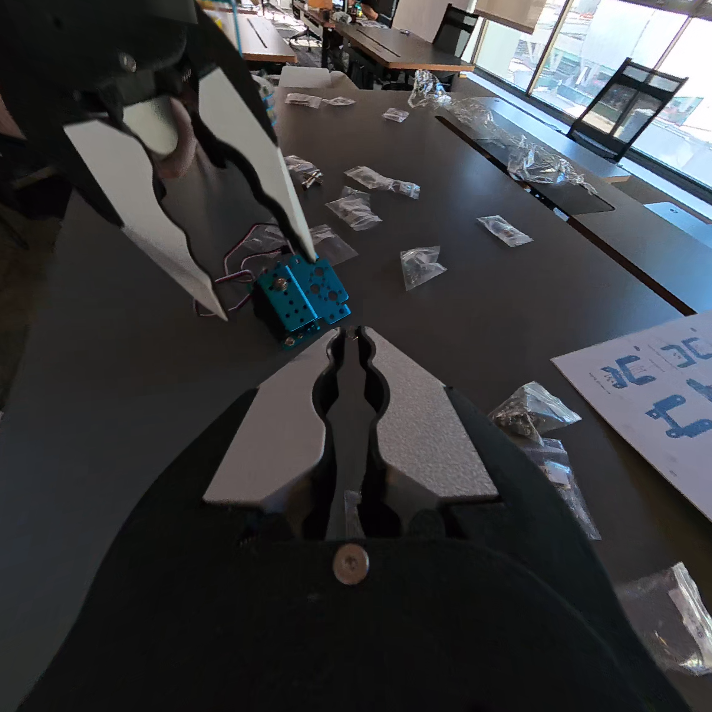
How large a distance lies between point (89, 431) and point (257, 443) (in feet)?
0.58

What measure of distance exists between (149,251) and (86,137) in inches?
1.94

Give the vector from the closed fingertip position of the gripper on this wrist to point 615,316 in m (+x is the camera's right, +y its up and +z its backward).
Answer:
(0.264, 0.027, -0.149)

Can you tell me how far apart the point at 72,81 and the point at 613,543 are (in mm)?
355

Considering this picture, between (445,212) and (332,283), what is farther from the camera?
(445,212)

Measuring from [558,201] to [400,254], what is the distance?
0.30 metres

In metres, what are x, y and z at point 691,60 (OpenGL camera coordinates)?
(2.615, 2.308, -2.331)

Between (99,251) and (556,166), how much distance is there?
2.140 ft

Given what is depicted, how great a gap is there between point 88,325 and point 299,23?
6671 millimetres

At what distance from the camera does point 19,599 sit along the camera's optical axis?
0.14m

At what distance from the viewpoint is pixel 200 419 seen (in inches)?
7.69

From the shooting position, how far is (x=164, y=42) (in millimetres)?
134

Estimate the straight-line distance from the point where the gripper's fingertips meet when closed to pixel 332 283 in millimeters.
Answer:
96

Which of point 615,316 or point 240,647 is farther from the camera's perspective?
point 615,316

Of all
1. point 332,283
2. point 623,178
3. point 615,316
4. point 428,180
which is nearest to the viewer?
point 332,283

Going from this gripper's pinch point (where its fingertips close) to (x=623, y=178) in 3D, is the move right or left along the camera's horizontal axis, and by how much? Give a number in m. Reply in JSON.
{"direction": "right", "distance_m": 1.439}

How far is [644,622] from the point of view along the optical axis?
15.0 centimetres

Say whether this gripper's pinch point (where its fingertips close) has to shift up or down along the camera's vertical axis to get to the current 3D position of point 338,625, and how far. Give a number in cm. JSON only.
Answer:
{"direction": "down", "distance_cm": 5.2}

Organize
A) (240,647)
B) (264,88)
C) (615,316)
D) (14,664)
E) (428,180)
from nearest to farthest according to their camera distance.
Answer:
(240,647) → (14,664) → (615,316) → (264,88) → (428,180)

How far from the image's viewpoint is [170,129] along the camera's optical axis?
6.63 inches

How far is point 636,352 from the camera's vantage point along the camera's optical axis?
0.27 m

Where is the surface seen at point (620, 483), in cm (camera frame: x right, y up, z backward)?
(17.7, -8.6, -20.0)

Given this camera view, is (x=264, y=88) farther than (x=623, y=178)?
No

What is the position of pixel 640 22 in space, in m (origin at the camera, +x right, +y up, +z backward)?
(2.430, 2.848, -2.550)

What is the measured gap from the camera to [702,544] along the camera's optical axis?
0.18 meters

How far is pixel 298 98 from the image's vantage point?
1.842 feet

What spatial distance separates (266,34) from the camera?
215.4 cm
